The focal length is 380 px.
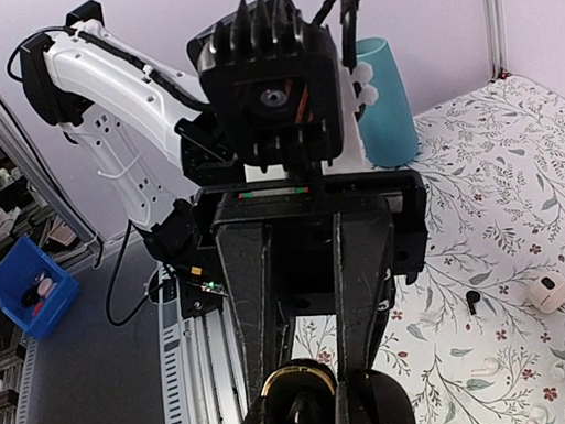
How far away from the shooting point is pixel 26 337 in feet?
2.226

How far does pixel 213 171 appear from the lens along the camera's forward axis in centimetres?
26.2

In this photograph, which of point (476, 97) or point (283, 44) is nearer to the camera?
point (283, 44)

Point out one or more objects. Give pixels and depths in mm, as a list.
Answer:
- earbud (305,423): 81 mm
- case (297,371): 96 mm

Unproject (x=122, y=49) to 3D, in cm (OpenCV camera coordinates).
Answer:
(-14.4, -14.5, 29.5)

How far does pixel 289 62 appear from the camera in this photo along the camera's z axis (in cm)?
8.4

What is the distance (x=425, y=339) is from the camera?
1.321 ft

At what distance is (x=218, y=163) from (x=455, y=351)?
330 mm

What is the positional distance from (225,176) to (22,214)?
123.6cm

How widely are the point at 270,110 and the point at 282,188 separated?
0.058 metres

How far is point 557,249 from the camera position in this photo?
1.320ft

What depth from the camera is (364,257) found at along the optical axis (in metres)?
0.127

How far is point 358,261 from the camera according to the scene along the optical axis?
0.126 m

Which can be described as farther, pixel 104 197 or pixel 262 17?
pixel 104 197

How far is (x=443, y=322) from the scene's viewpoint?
0.409 meters

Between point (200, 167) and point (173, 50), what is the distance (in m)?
0.440

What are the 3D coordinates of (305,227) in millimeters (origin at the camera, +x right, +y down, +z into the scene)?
(9, 6, 144)

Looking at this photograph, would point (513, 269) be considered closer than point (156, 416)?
Yes
